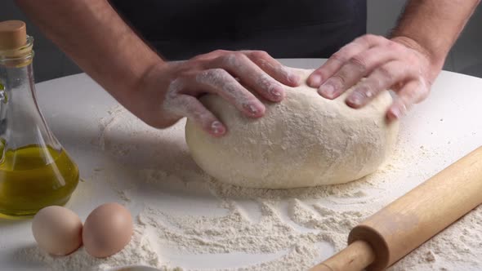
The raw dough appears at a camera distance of 1121 millimetres.
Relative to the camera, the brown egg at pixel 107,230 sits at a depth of 1016 millimetres.
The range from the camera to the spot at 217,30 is 1484 millimetres.
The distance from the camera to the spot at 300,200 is 1129 millimetres.
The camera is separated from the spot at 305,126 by 1122 millimetres.
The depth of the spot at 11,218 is 1099 millimetres.
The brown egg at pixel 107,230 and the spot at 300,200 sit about 234 millimetres from each other.
